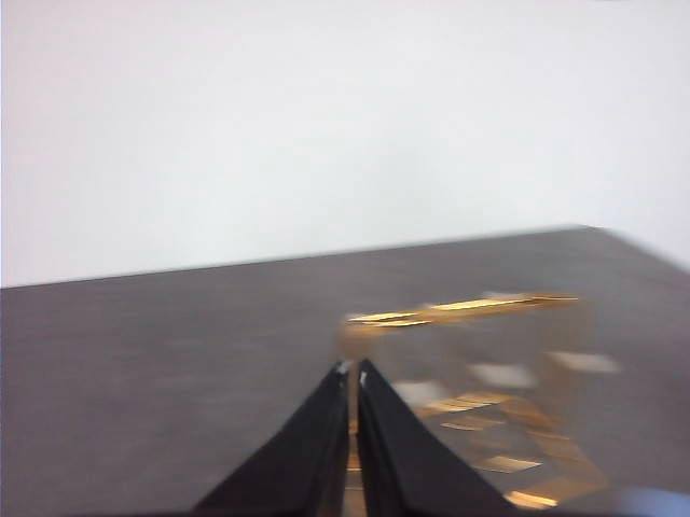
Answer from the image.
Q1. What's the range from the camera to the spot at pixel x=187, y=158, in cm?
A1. Somewhere near 73 centimetres.

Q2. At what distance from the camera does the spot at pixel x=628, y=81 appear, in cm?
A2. That's 103 centimetres.

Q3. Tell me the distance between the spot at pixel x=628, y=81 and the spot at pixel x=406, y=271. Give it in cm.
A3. Around 64 centimetres.

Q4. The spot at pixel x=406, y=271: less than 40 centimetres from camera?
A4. no

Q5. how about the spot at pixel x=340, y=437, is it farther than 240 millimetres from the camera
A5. no

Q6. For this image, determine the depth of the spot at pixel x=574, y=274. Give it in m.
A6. Looks like 0.93 metres.

